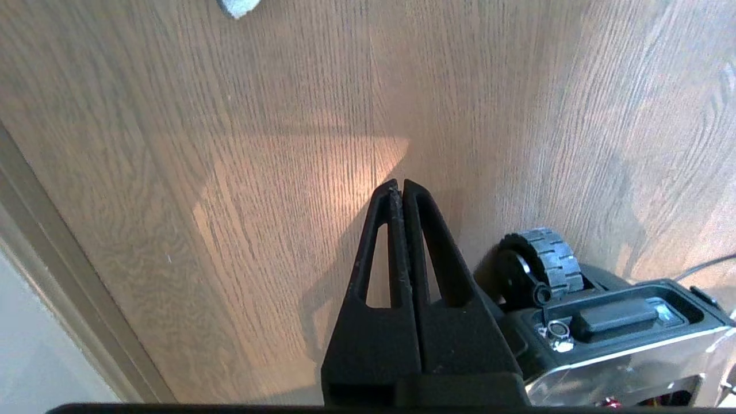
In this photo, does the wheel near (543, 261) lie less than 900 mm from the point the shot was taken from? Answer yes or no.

Yes

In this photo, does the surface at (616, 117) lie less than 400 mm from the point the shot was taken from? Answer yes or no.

No

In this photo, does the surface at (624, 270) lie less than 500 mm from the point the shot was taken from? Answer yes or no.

No

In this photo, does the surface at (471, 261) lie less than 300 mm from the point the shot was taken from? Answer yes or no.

No

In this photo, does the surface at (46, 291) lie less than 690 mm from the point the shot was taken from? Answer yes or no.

Yes

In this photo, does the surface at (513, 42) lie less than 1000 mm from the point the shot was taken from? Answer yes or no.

Yes

